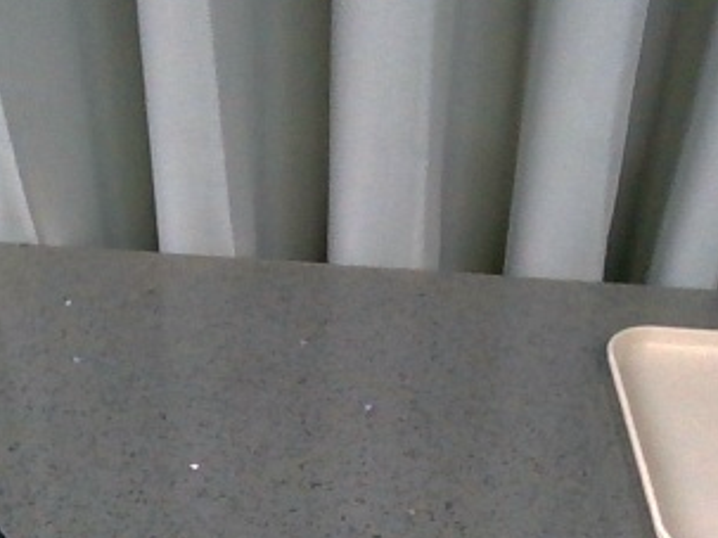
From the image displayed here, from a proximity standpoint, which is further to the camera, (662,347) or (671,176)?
(671,176)

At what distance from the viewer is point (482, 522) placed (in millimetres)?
462

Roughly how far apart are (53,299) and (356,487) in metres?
0.29

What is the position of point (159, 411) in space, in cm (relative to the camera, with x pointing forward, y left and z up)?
(53.6, 11.5, -8.2)

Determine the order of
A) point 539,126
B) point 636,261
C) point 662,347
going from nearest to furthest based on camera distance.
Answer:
point 662,347
point 539,126
point 636,261

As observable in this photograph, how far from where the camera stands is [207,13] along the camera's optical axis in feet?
2.03

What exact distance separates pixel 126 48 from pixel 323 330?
246mm

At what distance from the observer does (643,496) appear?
485mm

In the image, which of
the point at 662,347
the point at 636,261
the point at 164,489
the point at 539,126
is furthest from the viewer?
the point at 636,261

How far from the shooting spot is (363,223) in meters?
0.70

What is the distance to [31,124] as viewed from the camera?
676mm

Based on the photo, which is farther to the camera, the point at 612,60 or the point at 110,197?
the point at 110,197

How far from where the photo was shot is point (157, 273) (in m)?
0.70

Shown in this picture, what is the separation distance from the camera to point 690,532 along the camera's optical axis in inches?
18.14

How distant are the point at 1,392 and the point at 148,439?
10.5cm

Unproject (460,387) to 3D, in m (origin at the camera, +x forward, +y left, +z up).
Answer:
(0.573, -0.061, -0.072)

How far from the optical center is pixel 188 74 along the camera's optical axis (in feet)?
2.12

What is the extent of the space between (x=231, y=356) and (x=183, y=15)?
0.22m

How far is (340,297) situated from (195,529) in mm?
263

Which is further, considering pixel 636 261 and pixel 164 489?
pixel 636 261

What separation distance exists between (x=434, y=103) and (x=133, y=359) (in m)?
0.26

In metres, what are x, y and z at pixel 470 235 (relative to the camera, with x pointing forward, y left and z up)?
(0.731, -0.084, 0.024)

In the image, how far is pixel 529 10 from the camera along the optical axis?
0.65 metres
